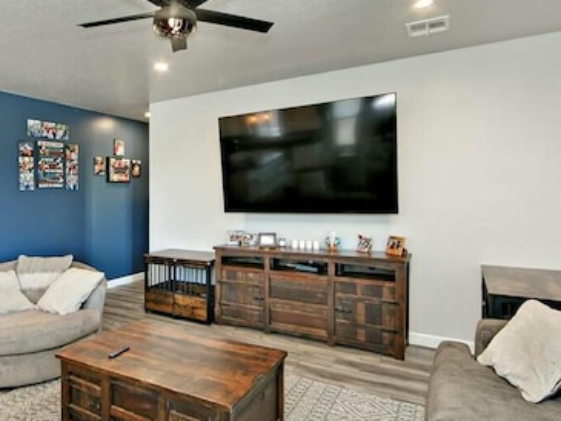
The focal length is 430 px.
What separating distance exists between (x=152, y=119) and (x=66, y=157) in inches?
49.8

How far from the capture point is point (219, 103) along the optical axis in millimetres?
5259

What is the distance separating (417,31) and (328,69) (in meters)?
1.15

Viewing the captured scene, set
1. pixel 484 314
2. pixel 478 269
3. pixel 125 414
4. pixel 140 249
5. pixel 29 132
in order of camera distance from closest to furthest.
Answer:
pixel 125 414 < pixel 484 314 < pixel 478 269 < pixel 29 132 < pixel 140 249

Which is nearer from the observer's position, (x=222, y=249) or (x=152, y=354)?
(x=152, y=354)

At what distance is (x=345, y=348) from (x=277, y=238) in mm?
1402

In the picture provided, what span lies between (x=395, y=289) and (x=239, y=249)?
1.57m

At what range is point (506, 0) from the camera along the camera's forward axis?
129 inches

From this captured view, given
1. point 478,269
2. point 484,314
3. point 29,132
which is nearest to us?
point 484,314

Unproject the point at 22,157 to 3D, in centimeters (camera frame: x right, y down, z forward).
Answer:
(-312, -65, 482)

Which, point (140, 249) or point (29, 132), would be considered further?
point (140, 249)

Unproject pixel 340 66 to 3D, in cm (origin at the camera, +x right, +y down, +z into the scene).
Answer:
(54, -140, 455)

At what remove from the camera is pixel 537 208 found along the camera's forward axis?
4.02 meters

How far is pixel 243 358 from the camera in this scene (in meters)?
2.38

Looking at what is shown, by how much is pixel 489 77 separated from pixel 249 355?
324 centimetres

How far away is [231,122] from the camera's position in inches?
189

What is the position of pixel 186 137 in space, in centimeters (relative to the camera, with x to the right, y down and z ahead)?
(-122, -92, 545)

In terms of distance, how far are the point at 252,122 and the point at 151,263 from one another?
205cm

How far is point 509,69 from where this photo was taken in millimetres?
4106

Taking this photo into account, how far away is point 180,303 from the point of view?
189 inches

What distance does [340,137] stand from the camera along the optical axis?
14.3ft

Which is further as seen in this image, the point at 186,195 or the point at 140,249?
the point at 140,249

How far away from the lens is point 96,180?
602cm
